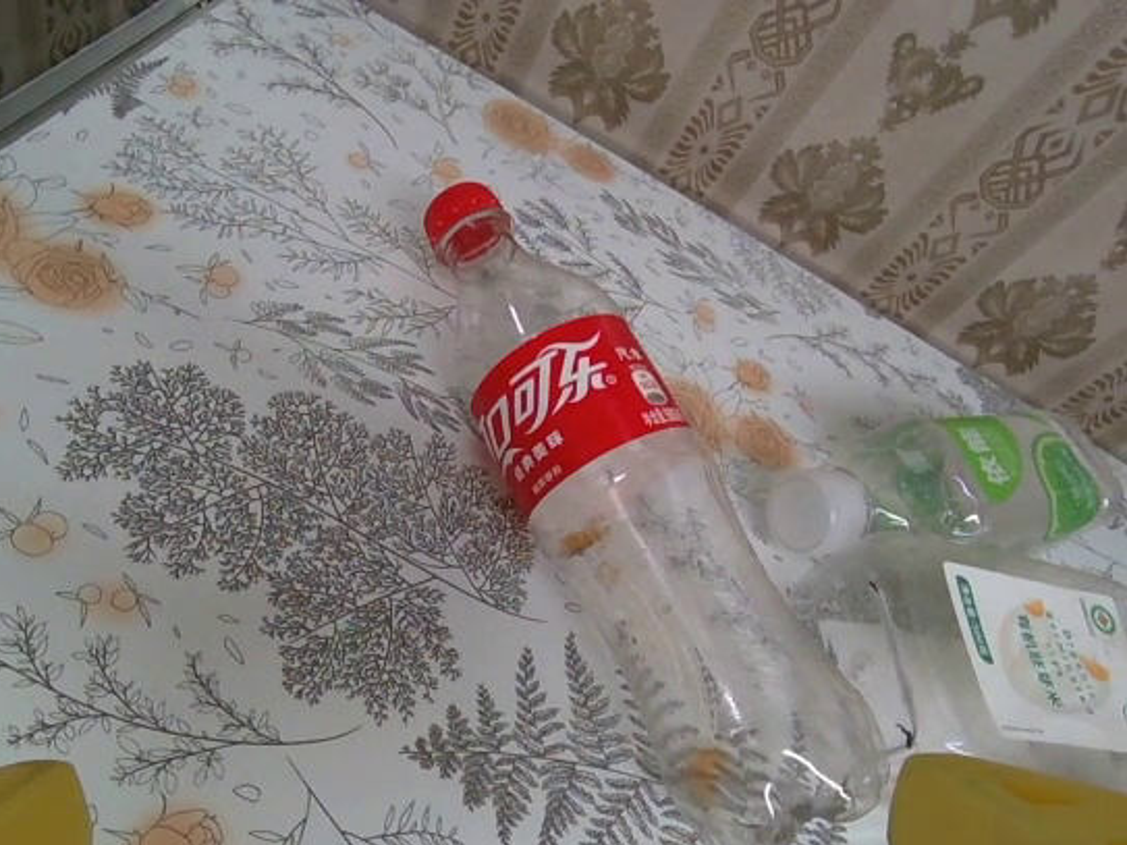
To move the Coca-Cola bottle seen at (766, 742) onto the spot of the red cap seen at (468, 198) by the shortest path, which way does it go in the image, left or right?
Left.

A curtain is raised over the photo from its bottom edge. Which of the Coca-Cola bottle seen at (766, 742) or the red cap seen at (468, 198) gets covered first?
The Coca-Cola bottle.

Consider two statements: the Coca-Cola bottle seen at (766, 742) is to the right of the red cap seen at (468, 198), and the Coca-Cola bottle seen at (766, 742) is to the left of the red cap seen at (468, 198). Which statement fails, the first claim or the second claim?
The second claim.

